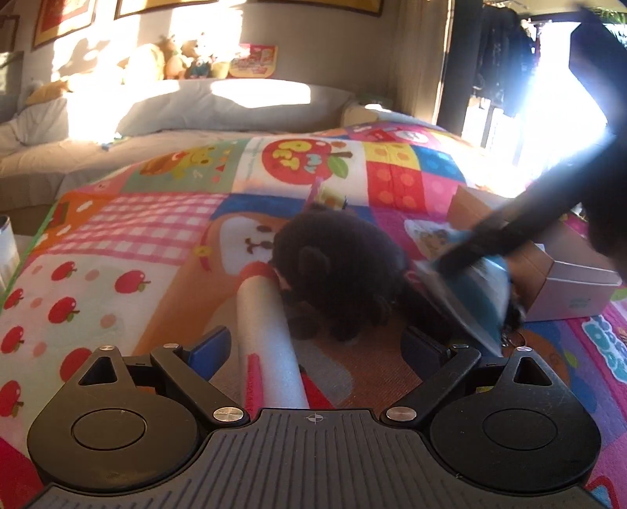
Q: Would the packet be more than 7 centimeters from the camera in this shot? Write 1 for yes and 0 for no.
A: 1
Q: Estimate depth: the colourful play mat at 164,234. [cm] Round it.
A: about 27 centimeters
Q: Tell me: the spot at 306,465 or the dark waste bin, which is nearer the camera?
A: There isn't a dark waste bin in this view.
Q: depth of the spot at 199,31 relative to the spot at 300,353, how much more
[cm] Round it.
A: about 99 centimeters
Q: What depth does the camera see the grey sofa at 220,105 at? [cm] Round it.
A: about 122 centimeters
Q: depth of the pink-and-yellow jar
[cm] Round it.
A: I can't see the pink-and-yellow jar here.
